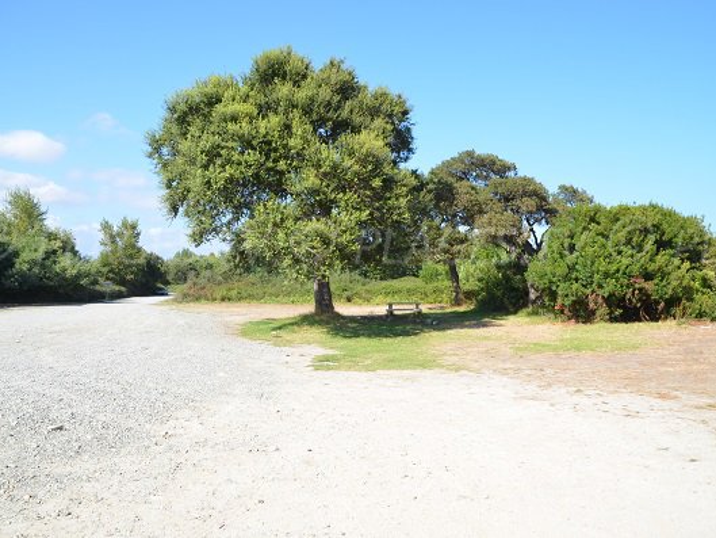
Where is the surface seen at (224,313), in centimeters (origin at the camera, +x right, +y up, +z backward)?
(-771, -256, -2986)

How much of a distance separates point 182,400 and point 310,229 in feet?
25.2

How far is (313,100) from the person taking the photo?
17.6 metres

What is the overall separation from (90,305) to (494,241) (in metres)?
28.4

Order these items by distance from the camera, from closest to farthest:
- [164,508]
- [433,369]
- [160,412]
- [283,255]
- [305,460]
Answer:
[164,508] → [305,460] → [160,412] → [433,369] → [283,255]

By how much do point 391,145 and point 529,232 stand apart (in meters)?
8.67

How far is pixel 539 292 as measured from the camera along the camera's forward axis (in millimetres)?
23757

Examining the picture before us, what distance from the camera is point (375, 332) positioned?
17587 mm

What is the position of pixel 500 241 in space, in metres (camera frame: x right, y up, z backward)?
(6.52, 1.25, -24.02)

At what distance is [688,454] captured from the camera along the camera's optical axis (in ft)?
17.2

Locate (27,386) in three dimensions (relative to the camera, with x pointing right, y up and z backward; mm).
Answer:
(-5466, -1946, -8561)

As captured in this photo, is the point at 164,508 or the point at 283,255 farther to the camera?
the point at 283,255

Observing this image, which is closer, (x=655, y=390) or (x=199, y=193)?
(x=655, y=390)

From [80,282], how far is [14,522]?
1680 inches

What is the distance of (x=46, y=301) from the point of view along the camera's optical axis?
40834mm

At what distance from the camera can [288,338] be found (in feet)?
54.3

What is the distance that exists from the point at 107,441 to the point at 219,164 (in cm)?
1164

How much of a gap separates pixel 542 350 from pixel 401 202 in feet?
20.5

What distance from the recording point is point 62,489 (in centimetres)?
452

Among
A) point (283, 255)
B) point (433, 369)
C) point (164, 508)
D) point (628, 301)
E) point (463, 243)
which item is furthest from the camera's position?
point (463, 243)

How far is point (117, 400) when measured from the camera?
7693 millimetres

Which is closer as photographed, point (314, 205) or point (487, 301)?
point (314, 205)

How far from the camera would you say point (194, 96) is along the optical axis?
58.3 feet
